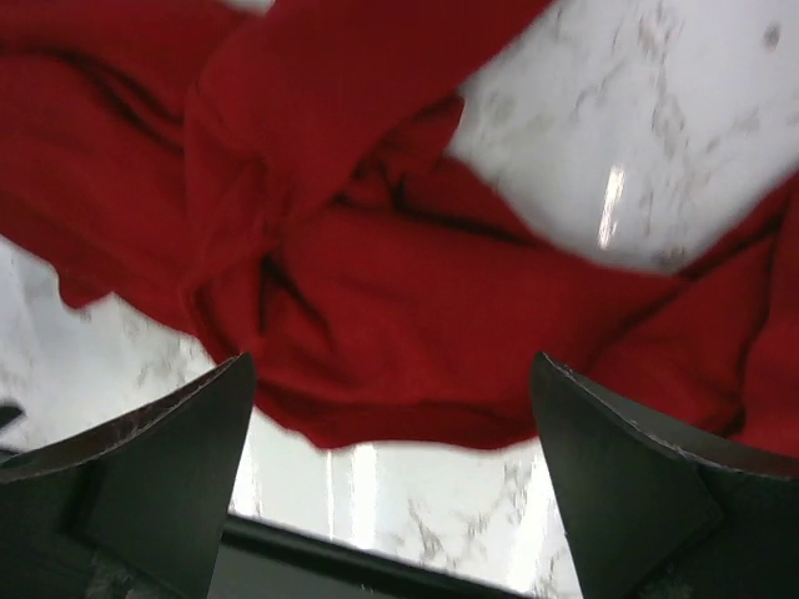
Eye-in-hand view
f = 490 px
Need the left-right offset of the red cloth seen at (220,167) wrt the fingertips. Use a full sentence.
The side offset from the fingertips to the red cloth works out to 73 mm left.
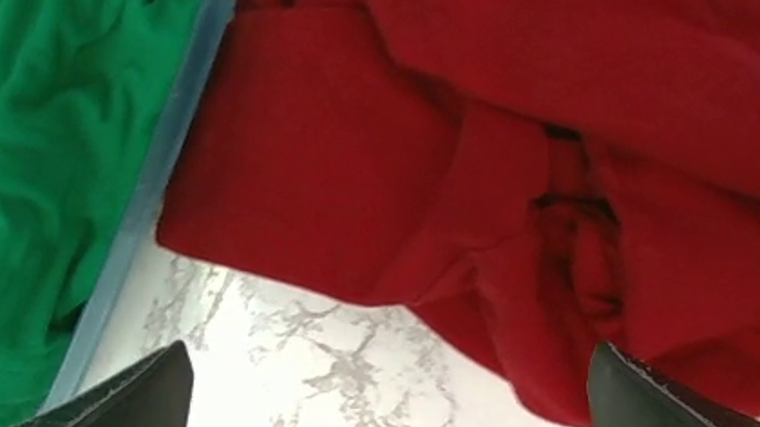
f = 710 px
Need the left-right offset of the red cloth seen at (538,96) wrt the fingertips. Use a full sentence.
The side offset from the fingertips to the red cloth works out to 53 mm right.
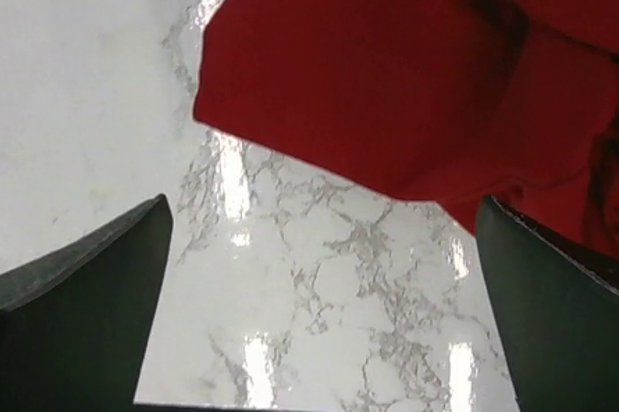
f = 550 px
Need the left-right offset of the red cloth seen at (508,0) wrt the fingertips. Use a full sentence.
The side offset from the fingertips to the red cloth works out to 69 mm right.
